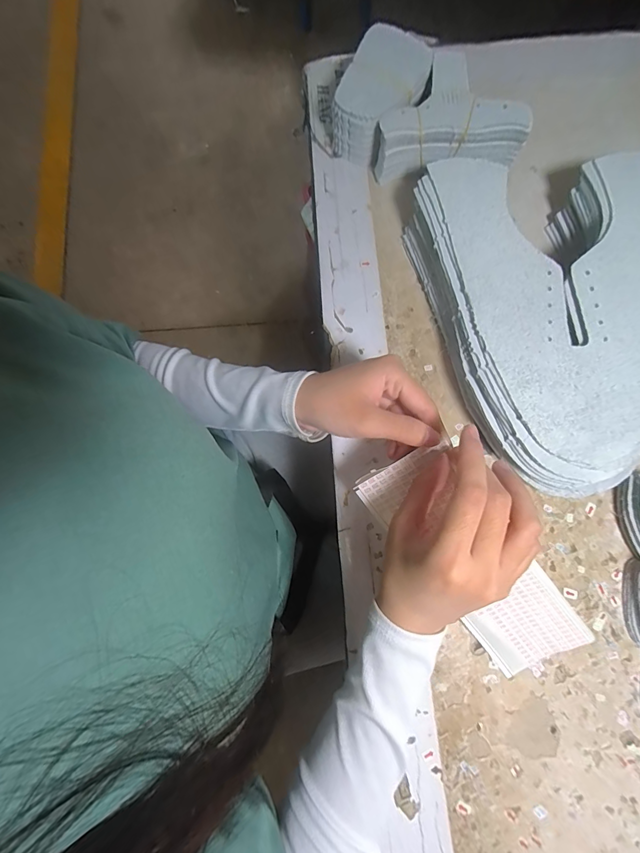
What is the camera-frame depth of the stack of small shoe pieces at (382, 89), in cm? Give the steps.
Edges: (409, 32), (342, 158)
Real size parallel to the image plane ≈ 14.0 cm
Apparent size = √((409 - 342)² + (158 - 32)²) = 143 px
Focal length ≈ 380 px
Distance = focal length · real size / apparent size = 380 · 14.0 / 143 = 37.2 cm
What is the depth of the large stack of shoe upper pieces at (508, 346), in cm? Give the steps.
Edges: (588, 161), (586, 496)
Real size parallel to the image plane ≈ 29.5 cm
Apparent size = √((588 - 586)² + (496 - 161)²) = 335 px
Distance = focal length · real size / apparent size = 380 · 29.5 / 335 = 33.5 cm
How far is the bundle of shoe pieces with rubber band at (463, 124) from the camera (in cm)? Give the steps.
Edges: (378, 122), (532, 122)
Real size parallel to the image plane ≈ 14.9 cm
Apparent size = 532 - 378 = 154 px
Distance = focal length · real size / apparent size = 380 · 14.9 / 154 = 36.8 cm
